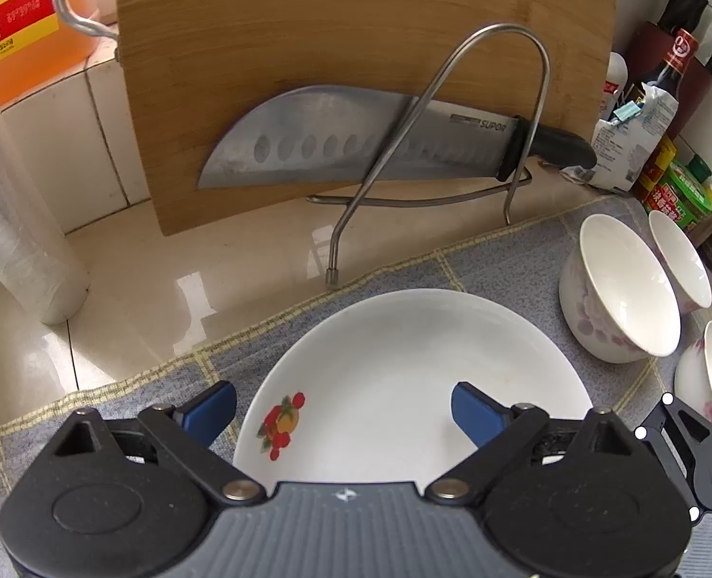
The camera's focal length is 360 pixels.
depth at the grey checked cloth at (493, 263) (mm): 234
the surface at (477, 50) depth from viewpoint (mm): 143
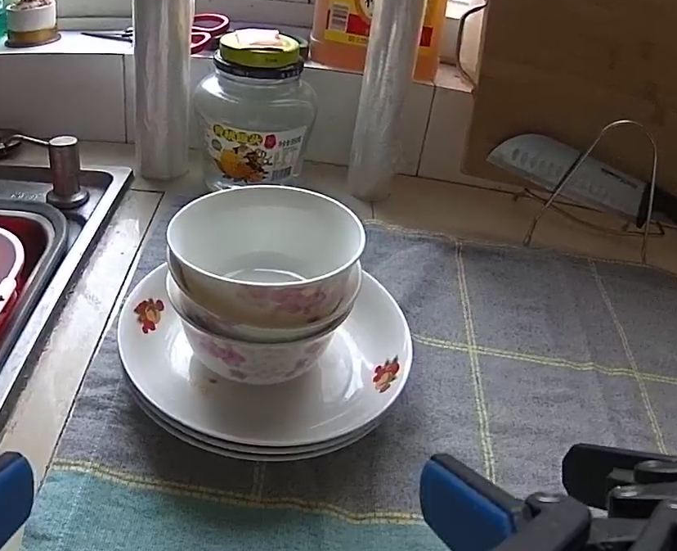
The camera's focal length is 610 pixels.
depth at the surface at (146, 291) (mm): 389
the cutting board at (619, 85) depth from viewpoint (mm): 554
